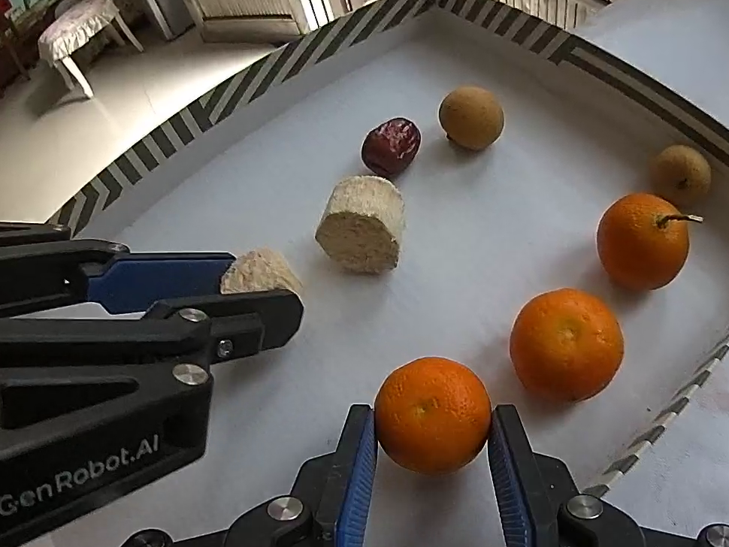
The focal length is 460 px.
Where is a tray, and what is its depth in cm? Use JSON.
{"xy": [242, 170], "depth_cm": 20.6}
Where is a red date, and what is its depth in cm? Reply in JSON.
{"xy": [392, 143], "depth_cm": 17.9}
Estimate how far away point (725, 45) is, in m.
0.222
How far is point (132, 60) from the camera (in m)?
2.004
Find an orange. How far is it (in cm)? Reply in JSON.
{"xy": [430, 408], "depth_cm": 11.1}
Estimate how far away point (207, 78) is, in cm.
168.4
